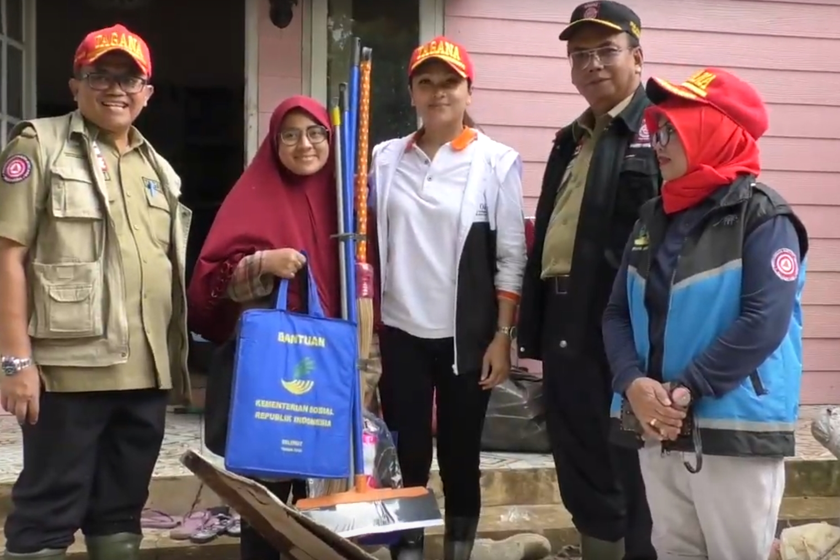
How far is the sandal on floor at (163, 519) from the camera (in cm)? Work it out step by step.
Endpoints: (140, 517), (181, 519)
Physical span ~ 15.5 cm
Apparent span = sqrt((181 - 140)**2 + (519 - 517)**2) = 41 px
Focal length ~ 900 px
Depth = focal length * physical span / apparent span = 900 * 15.5 / 41 = 340.2 cm
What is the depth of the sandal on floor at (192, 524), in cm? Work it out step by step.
Endpoints: (174, 539), (206, 509)
Physical span ~ 16.3 cm
Apparent span = sqrt((206 - 174)**2 + (539 - 509)**2) = 44 px
Depth = focal length * physical span / apparent span = 900 * 16.3 / 44 = 333.4 cm
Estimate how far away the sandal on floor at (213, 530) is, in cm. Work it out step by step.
Endpoints: (195, 543), (228, 514)
Physical span ~ 16.2 cm
Apparent span = sqrt((228 - 195)**2 + (543 - 514)**2) = 44 px
Depth = focal length * physical span / apparent span = 900 * 16.2 / 44 = 331.4 cm
